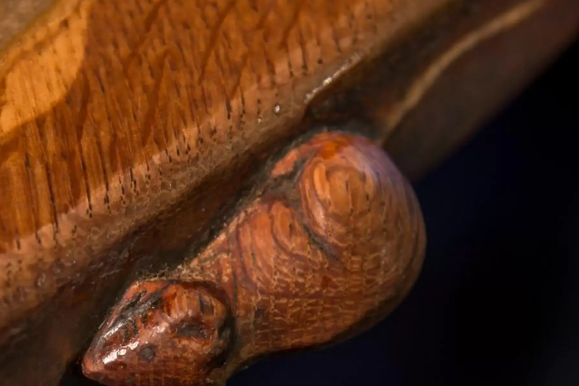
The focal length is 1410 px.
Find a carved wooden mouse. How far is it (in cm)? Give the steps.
Pixel: (271, 277)
Edges: (105, 384), (409, 187)
Size in the image = √((409 - 105)² + (384 - 187)²) = 362 px
Real size ≈ 4.1 cm
Depth = focal length × real size / size in the image = 1410 × 4.1 / 362 = 16.0 cm
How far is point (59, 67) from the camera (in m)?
0.157
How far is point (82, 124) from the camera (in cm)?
15.6
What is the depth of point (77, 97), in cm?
15.7
